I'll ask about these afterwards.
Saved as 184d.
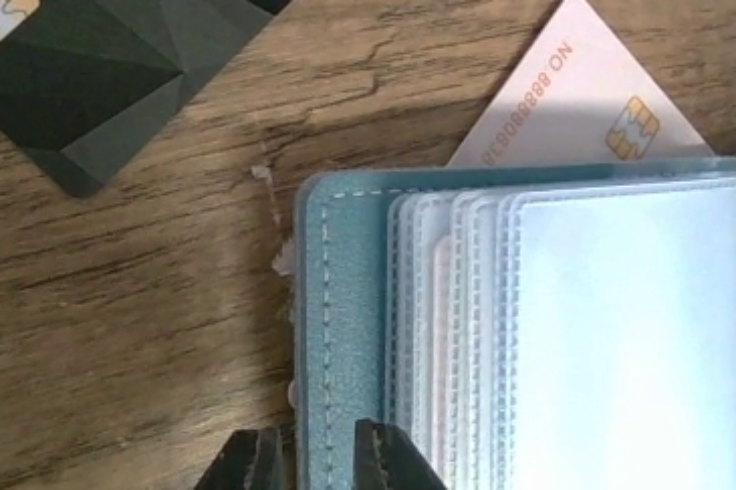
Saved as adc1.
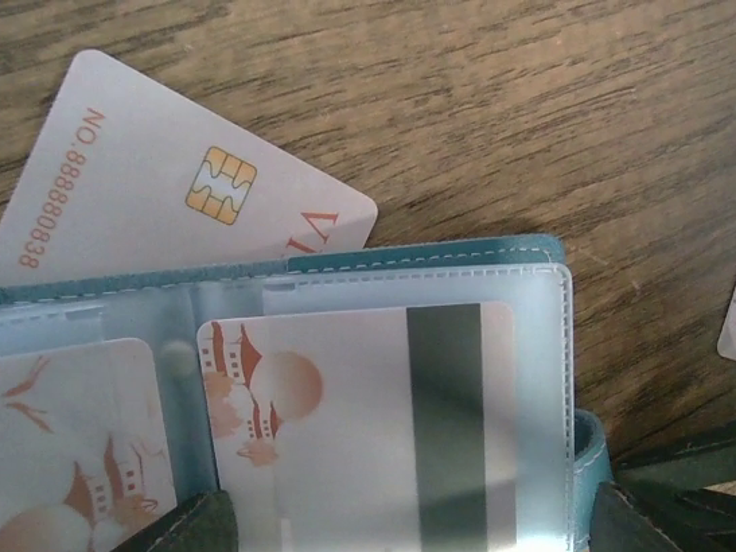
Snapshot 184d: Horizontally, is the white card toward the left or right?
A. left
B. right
B
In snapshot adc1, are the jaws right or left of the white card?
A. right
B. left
A
